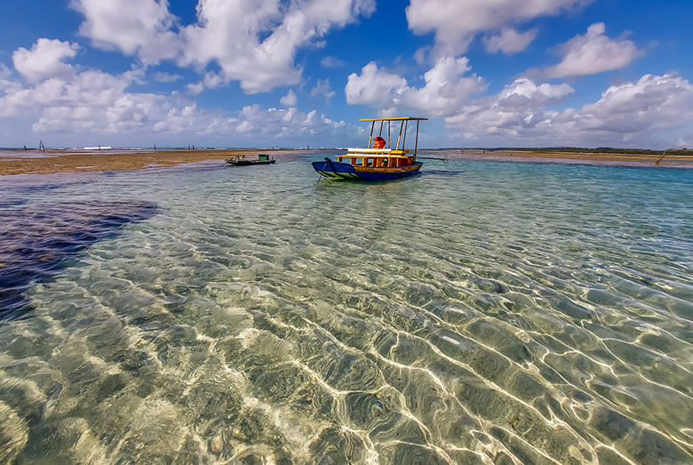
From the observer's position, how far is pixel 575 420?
3482 millimetres

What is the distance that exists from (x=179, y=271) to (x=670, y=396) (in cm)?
998

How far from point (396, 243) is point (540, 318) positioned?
16.6 feet

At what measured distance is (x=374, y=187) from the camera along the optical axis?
27078 millimetres

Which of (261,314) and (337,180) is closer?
(261,314)

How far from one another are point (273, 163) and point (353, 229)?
50.2 m

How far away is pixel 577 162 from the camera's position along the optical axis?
7838 cm

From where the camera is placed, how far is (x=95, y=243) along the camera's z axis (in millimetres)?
9461

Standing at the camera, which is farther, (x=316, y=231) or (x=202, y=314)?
(x=316, y=231)

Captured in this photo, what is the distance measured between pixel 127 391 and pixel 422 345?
4551 mm

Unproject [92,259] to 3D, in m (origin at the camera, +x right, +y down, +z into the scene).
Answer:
(-7.69, 0.81, 8.14)

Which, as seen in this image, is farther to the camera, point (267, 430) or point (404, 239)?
point (404, 239)

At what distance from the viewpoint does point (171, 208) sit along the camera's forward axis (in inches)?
594

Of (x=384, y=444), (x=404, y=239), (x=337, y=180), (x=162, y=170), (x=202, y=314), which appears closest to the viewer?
(x=384, y=444)

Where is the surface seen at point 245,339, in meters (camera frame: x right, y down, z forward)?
(-1.83, 1.93, 4.87)

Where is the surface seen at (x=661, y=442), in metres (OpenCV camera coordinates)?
(3.78, 2.52, 3.22)

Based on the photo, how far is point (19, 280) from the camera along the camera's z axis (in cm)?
672

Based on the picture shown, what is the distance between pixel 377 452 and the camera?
3105mm

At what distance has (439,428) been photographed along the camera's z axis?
3.40m

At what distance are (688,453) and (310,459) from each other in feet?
14.4

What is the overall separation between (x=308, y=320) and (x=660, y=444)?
5083mm

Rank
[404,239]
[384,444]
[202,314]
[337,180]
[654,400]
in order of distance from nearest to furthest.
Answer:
[384,444] → [654,400] → [202,314] → [404,239] → [337,180]

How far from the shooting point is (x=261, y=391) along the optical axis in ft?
12.6
